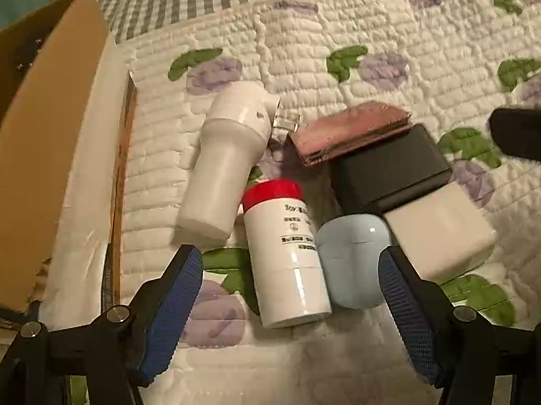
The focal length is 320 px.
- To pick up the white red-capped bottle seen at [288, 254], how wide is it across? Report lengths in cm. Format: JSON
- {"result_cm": 3.4}
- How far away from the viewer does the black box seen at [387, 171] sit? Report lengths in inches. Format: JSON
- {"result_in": 6.7}
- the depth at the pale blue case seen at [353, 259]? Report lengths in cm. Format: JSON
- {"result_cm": 15.0}
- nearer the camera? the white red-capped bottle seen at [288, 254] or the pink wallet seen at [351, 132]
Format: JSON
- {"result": "white red-capped bottle"}
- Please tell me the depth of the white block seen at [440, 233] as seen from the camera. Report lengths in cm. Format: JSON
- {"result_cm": 15.4}
